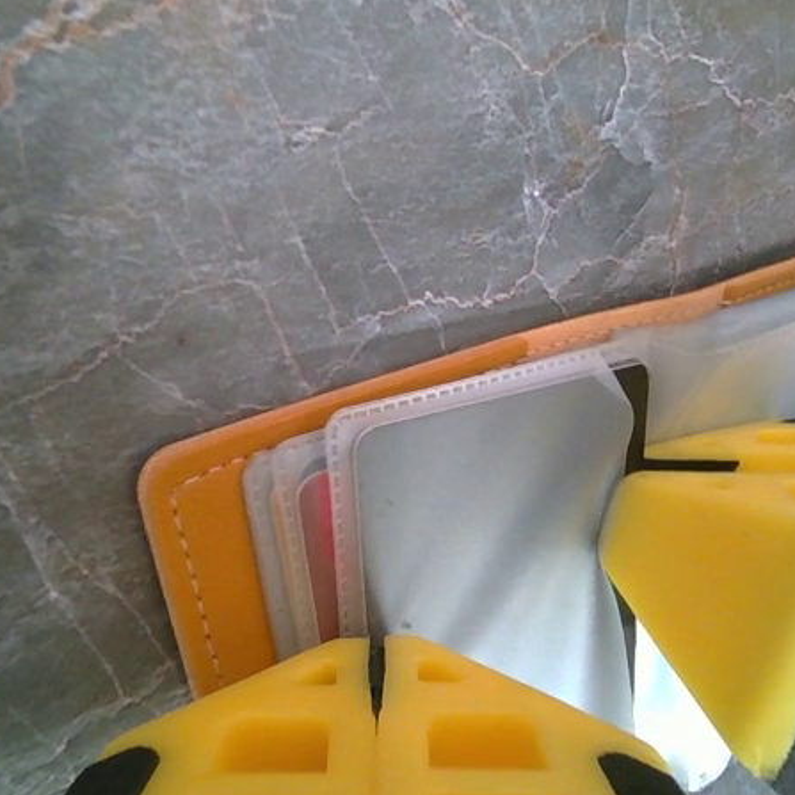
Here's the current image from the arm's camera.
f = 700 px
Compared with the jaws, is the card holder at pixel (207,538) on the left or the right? left
